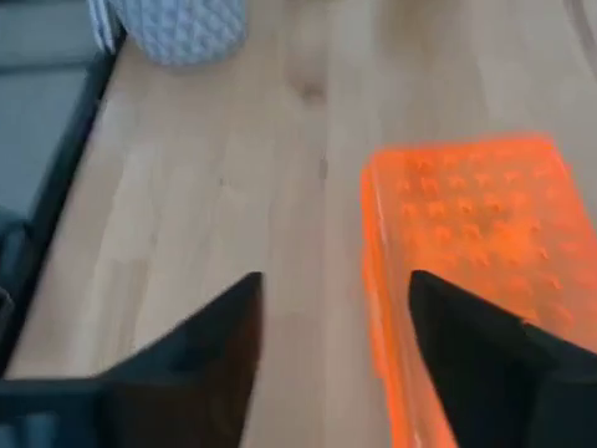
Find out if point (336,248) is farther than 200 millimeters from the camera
yes
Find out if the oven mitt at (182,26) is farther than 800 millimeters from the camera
no
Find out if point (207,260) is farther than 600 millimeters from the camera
no
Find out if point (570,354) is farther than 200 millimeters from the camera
no
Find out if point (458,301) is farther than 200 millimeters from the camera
no
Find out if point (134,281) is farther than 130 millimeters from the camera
yes
